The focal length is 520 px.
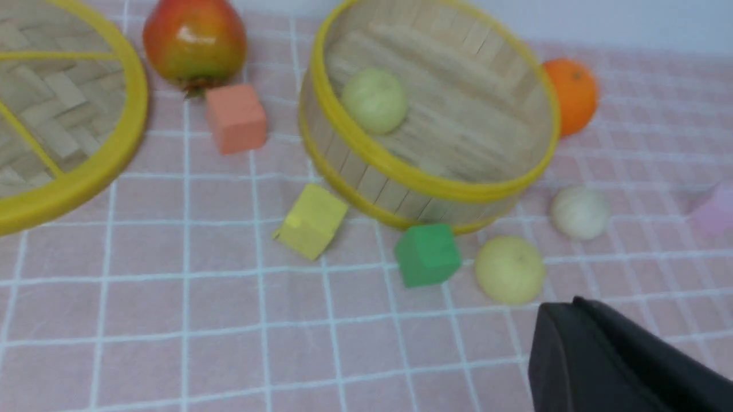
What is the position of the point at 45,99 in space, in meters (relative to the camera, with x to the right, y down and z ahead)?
(-0.224, -0.078, 0.358)

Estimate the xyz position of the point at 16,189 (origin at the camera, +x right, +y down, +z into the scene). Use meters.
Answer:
(-0.220, -0.015, 0.323)

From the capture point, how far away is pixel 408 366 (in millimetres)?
367

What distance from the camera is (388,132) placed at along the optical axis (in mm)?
445

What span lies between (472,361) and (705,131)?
0.52 metres

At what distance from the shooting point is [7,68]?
362 mm

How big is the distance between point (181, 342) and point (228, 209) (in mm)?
106

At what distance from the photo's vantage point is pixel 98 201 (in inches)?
14.13

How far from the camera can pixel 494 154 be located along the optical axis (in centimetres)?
47.4

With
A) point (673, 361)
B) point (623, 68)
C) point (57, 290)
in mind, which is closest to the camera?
point (673, 361)

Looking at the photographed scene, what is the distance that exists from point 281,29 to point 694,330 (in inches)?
19.35

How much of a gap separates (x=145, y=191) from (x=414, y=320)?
0.22m

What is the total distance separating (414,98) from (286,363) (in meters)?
0.27

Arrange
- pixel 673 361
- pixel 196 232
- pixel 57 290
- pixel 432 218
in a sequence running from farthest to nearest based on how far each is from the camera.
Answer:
pixel 432 218 > pixel 196 232 > pixel 57 290 > pixel 673 361

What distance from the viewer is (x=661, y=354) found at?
0.09 meters

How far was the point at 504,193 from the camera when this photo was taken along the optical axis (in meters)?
0.41

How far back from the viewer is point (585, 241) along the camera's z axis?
1.648 feet

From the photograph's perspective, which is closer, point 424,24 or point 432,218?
point 432,218

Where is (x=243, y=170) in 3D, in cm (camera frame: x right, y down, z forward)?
(-10.1, -3.4, 41.3)

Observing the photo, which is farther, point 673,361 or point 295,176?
point 295,176

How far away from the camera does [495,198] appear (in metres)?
0.41

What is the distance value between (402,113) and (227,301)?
0.21m

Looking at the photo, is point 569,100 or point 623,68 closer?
point 569,100
